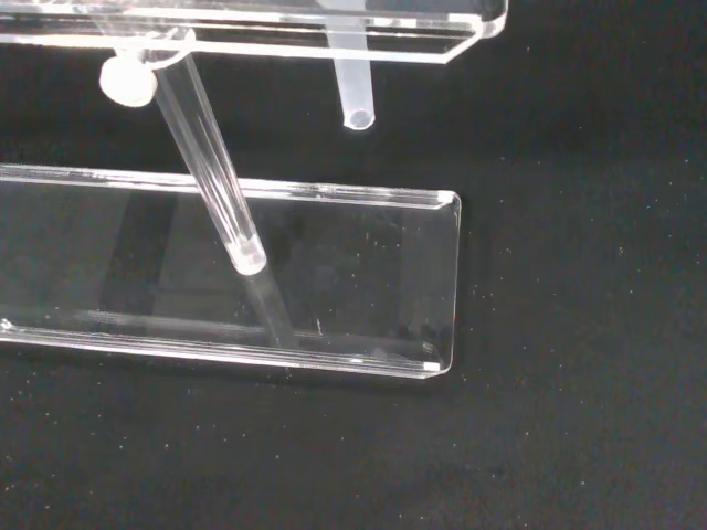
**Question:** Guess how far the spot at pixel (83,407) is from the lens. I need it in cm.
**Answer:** 30.1

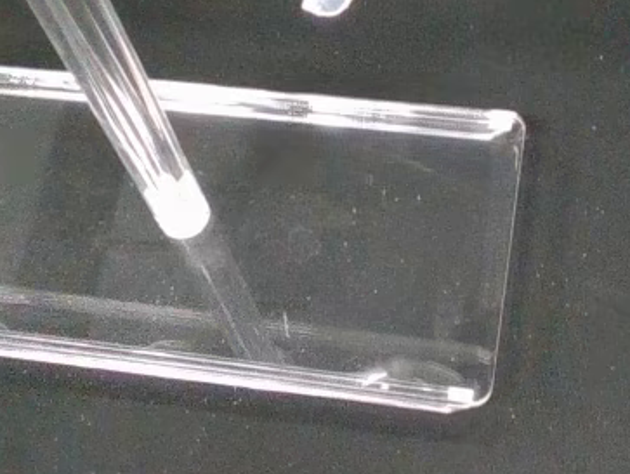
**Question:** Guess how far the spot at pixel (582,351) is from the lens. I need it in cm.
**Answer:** 29.6

